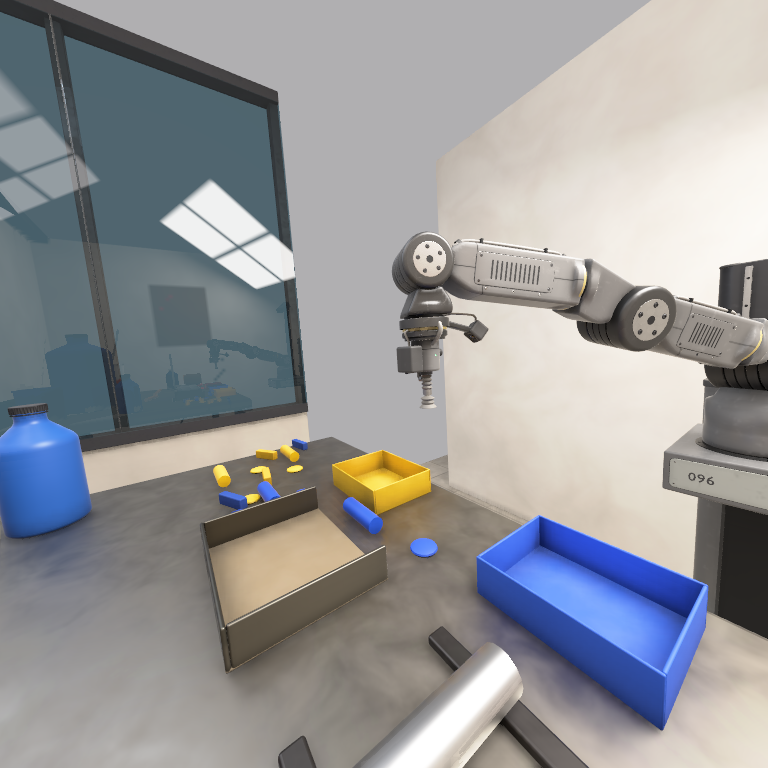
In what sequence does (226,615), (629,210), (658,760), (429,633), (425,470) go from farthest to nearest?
(629,210) → (425,470) → (226,615) → (429,633) → (658,760)

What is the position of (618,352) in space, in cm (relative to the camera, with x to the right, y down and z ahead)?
(109.1, -14.7, 143.7)

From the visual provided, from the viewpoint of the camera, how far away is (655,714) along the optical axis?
220 mm

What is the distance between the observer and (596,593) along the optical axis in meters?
0.334

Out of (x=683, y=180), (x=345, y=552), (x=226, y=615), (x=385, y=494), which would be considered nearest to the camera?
(x=226, y=615)

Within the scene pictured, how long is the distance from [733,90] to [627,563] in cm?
170.7

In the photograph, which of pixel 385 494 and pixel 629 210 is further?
pixel 629 210

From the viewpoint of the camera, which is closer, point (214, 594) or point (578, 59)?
point (214, 594)

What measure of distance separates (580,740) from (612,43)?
219.8 cm

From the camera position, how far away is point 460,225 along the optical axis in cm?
207.8

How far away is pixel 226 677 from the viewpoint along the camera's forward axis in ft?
0.900

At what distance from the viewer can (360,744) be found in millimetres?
222

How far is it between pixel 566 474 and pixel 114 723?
1.913 meters

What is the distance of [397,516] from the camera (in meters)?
0.515

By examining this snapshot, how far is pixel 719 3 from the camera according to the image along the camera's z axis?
42.27 inches

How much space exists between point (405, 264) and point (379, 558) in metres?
0.360

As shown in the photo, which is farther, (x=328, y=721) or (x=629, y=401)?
(x=629, y=401)

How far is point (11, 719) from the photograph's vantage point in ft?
0.828

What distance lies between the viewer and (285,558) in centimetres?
42.4

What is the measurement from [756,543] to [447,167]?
235.2 centimetres

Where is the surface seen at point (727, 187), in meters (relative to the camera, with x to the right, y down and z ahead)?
(1.233, -0.705, 1.109)

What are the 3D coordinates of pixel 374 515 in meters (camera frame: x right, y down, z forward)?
(-0.015, 0.202, 0.475)

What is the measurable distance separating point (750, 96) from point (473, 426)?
1.820 meters
